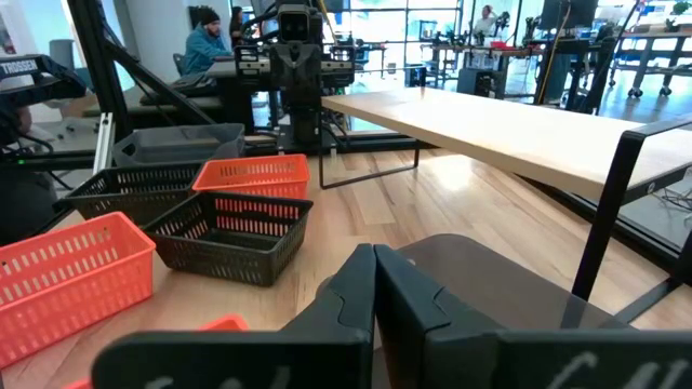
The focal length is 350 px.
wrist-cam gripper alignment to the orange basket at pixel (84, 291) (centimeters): left by 22.9, then down by 12.1
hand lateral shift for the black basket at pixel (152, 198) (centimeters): left by 25.8
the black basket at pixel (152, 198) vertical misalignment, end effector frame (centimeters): down by 10.5
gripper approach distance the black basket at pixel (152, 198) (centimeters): 32.3
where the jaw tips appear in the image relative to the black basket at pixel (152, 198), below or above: below
